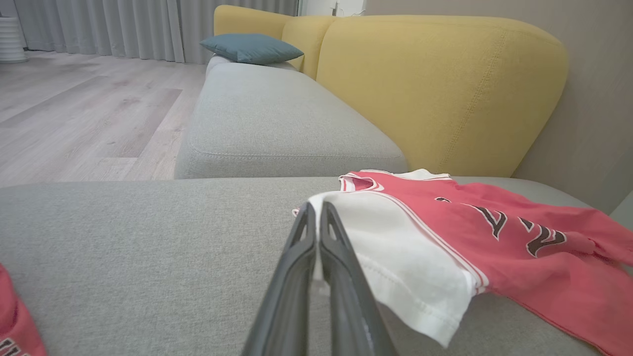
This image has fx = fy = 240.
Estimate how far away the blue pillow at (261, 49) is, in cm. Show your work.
Actual span ≈ 55.6 cm
Edges: (207, 49), (297, 49)
Apparent span = 297 - 207 = 90 px
Distance from the camera = focal length · actual span / apparent span = 240 · 55.6 / 90 = 148.3 cm
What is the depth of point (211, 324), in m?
0.167
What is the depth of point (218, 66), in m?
1.175
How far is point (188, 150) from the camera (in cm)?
49.3
